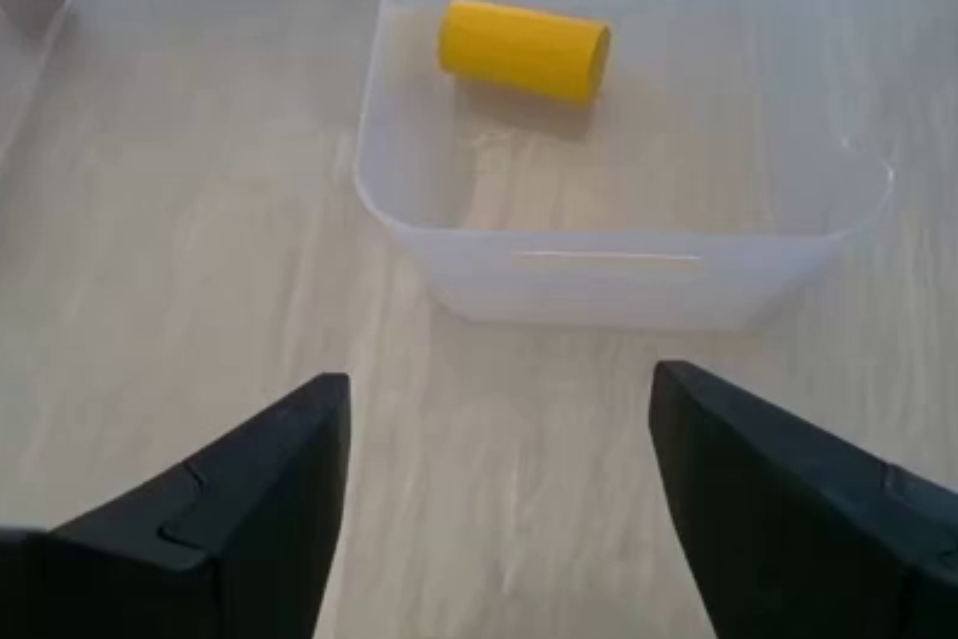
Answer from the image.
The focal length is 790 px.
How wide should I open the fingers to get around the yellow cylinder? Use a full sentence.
A gripper closing on the yellow cylinder needs an opening of about 2.8 centimeters.
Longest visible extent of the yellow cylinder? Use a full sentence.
The physical length of the yellow cylinder comes to roughly 6.3 centimeters.
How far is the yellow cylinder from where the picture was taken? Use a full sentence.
The distance between the camera and the yellow cylinder comes out to 29.1 centimeters.
